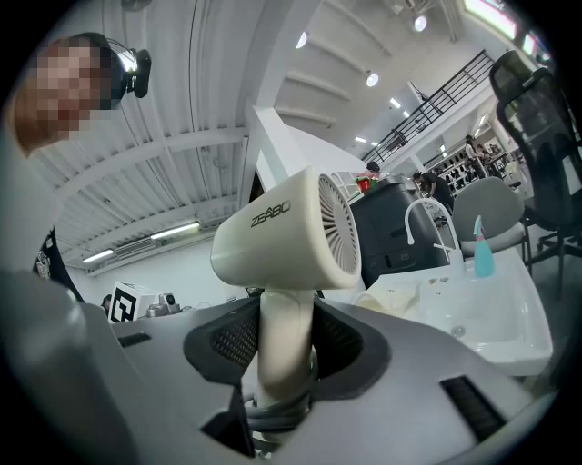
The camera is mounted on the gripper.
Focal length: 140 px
Which one is closer up, the spot at column 394, row 146 or the spot at column 288, row 240? Tell me briefly.
Answer:
The spot at column 288, row 240 sits closer.
I'd like the distance from the camera to the dryer at column 392, row 298. Tell me briefly.
Answer:
Close to 0.44 meters.
So how far away from us is the spot at column 212, row 176 in this picture? Tell me briefly.
Answer:
Roughly 2.28 meters from the viewpoint.
Report the depth value at the spot at column 352, row 142. Tell me briefly.
Answer:
5.35 meters or so.
Estimate how far from the lens the spot at column 272, row 268 is. Tell me briefly.
Answer:
0.07 meters.
What's the depth to the spot at column 175, row 257? Tell me briefly.
Answer:
3.50 meters or so.
